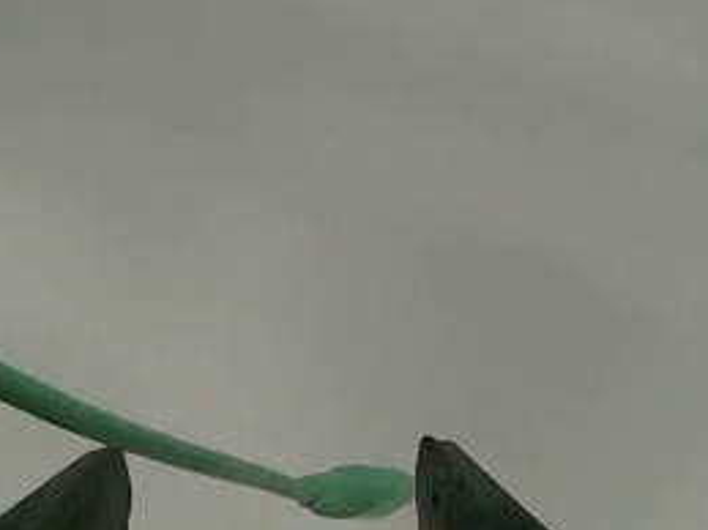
**which one is more distant point (706, 135) or point (203, 15)**
point (203, 15)

**What distance separates point (323, 99) from the camera, in centimeters? Roughly is fine.**
43

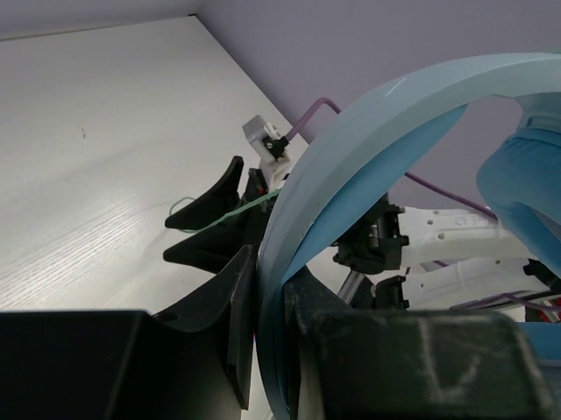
**which one is more distant point (120, 85) or point (426, 109)**
point (120, 85)

**What distance separates point (341, 246) from the camera, in centimeters? Roughly is fine.**
42

